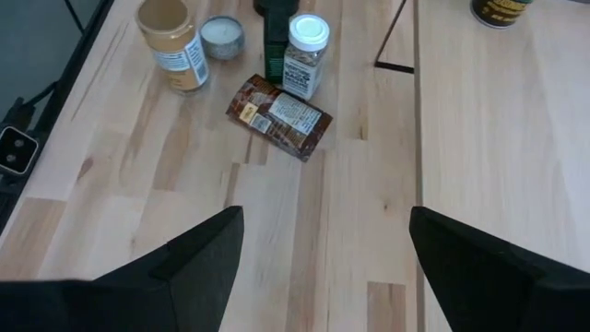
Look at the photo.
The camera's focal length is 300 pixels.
Operator: What's the camera's distance to the spot at (514,240)? I need it in mm. Number only.
Robot: 217
Operator: Length of the straight line joining the spot at (475,199) and the spot at (217,130)? I need it in mm. Number only.
Robot: 303
Operator: From this vantage point, how far off is the spot at (161,143)? I need it in mm. Number only.
Robot: 377
Operator: depth of the spot at (147,249)
I need it in mm. Number only.
Robot: 328
